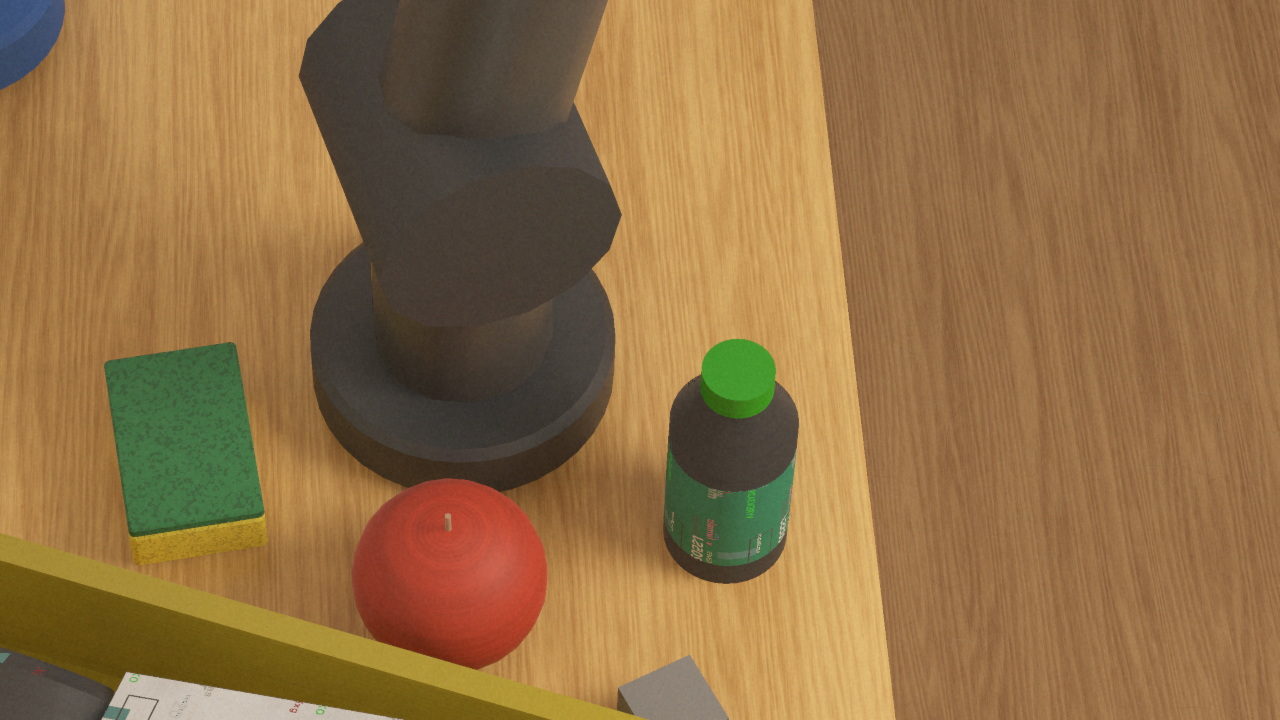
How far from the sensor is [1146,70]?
2.542 metres

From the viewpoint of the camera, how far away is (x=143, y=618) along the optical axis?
1.499 meters

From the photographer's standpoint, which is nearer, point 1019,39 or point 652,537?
point 652,537

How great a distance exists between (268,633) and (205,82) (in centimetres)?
34.8

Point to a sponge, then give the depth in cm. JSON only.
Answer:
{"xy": [185, 453], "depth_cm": 158.0}

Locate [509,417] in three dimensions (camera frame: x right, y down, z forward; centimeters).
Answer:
(-5.6, 2.4, 158.8)

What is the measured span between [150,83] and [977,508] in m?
0.787

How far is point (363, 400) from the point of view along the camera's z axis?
1.591 m

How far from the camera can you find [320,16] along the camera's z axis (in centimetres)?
175.2

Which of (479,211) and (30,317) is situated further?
(30,317)

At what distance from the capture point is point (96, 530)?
1592 mm

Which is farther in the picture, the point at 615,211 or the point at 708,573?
the point at 708,573

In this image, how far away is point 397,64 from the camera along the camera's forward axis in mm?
1445

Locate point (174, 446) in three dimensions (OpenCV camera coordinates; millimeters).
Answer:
(-197, 37, 1581)

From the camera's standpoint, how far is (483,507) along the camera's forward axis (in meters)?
1.520

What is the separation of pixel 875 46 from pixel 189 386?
3.405 ft

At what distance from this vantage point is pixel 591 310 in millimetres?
1620

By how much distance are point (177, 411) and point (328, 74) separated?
184 millimetres
